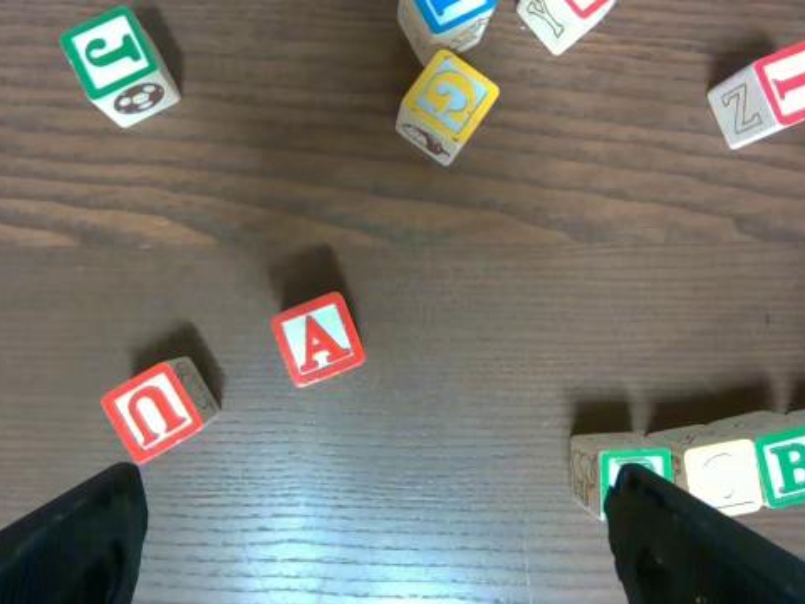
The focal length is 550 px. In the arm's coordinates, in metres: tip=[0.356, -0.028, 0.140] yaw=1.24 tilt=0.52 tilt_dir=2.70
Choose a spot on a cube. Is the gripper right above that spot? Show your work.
Cube: pixel (780, 91)
Where the gripper would land: (348, 397)
Gap right in the image ≈ 0.177 m
Gap up in the image ≈ 0.132 m
Image right, in the arm's axes = (cos(yaw), sin(yaw)) = (cos(1.24), sin(1.24)) = (0.325, 0.946)
Image up, in the arm's axes = (-sin(yaw), cos(yaw)) = (-0.946, 0.325)
Move = gap right * image right + gap up * image up = 0.177 * (0.325, 0.946) + 0.132 * (-0.946, 0.325) = (-0.067, 0.210) m
Goal = tip + move = (0.356, -0.028) + (-0.067, 0.210) = (0.289, 0.182) m
Distance to move = sqrt((-0.067)^2 + 0.210^2) = 0.220 m
Lined up (within 0.02 m)? 0.220 >= 0.02, so no
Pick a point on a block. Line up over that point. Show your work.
Block: pixel (109, 49)
Where the gripper would land: (348, 397)
Gap right in the image ≈ -0.098 m
Gap up in the image ≈ 0.141 m
Image right, in the arm's axes = (cos(yaw), sin(yaw)) = (cos(1.24), sin(1.24)) = (0.325, 0.946)
Image up, in the arm's axes = (-sin(yaw), cos(yaw)) = (-0.946, 0.325)
Move = gap right * image right + gap up * image up = -0.098 * (0.325, 0.946) + 0.141 * (-0.946, 0.325) = (-0.165, -0.047) m
Goal = tip + move = (0.356, -0.028) + (-0.165, -0.047) = (0.191, -0.075) m
Distance to move = sqrt((-0.165)^2 + (-0.047)^2) = 0.172 m
Lined up to begin with (within 0.02 m)? 0.172 >= 0.02, so no
